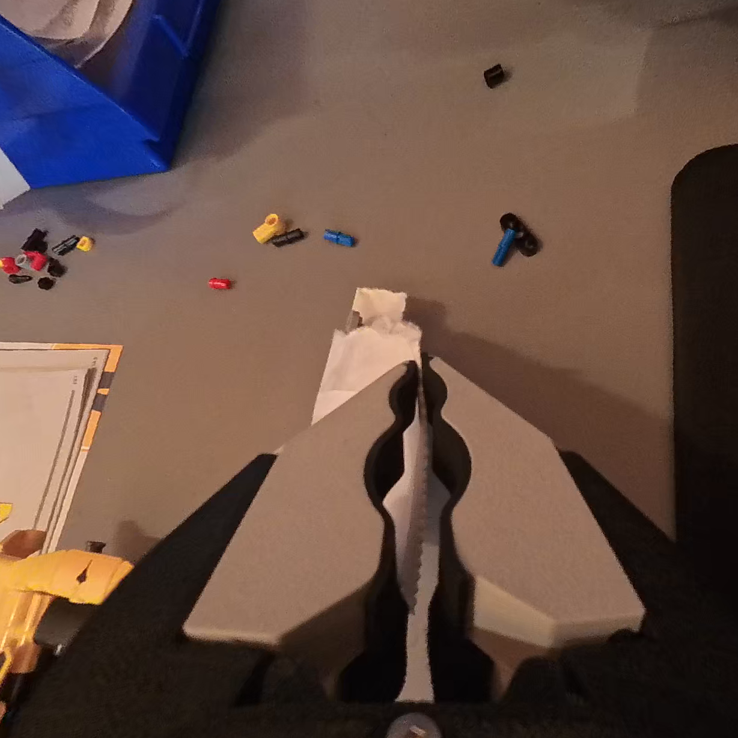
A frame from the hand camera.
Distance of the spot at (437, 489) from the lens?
184mm
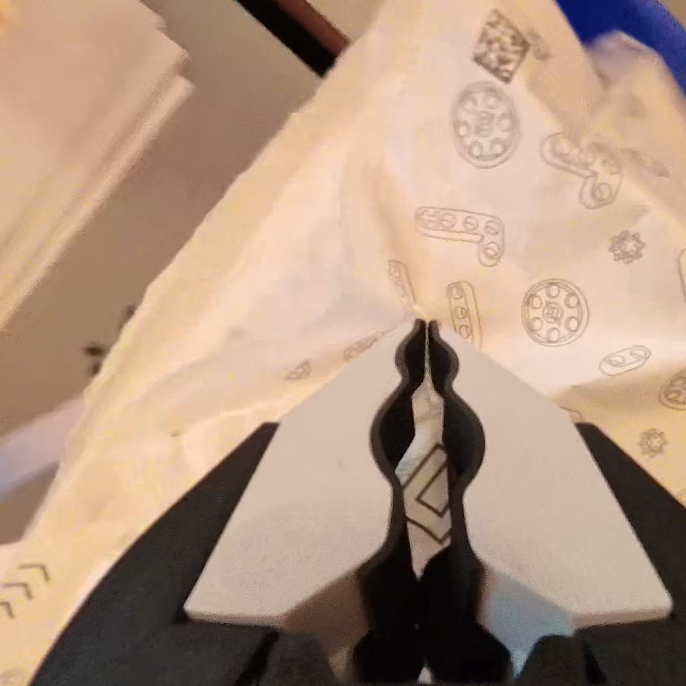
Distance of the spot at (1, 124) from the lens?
252mm
